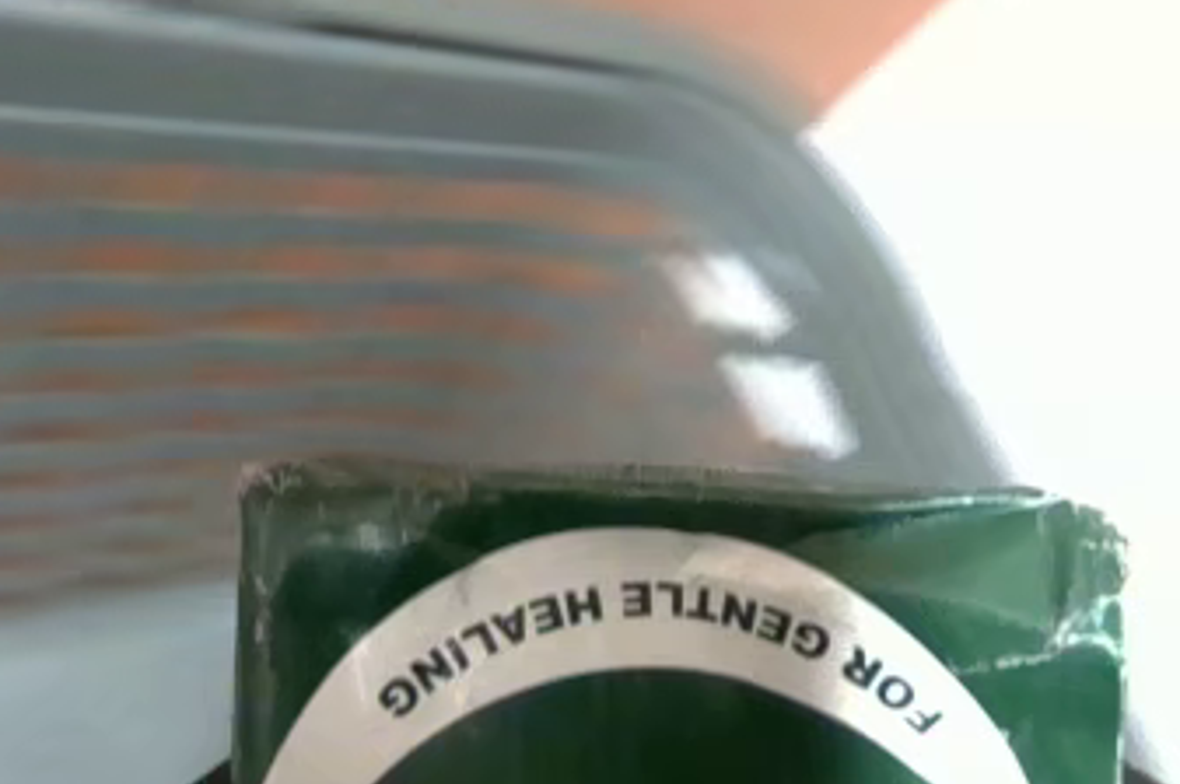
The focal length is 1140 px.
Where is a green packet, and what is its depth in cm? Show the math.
Position in the image: (677, 768)
Endpoints: (236, 754), (1118, 754)
Size in pixels = 1118 − 236 = 882 px
True size ≈ 5.9 cm
Distance from the camera = focal length × true size / size in pixels = 1140 × 5.9 / 882 = 7.6 cm
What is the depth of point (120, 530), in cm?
31.6
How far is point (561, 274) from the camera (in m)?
0.303
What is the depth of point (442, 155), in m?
0.238
